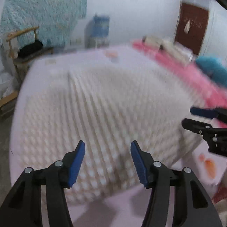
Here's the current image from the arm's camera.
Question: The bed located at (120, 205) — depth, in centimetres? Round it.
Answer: It's 12 centimetres away.

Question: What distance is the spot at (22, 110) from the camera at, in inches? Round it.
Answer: That's 8 inches.

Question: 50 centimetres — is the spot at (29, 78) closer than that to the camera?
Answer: yep

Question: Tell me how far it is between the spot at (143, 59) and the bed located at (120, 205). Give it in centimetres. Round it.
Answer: Roughly 53 centimetres in a straight line.

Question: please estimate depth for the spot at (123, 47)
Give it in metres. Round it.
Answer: Looks like 0.54 metres.

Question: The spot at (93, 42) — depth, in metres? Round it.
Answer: Maybe 1.32 metres.

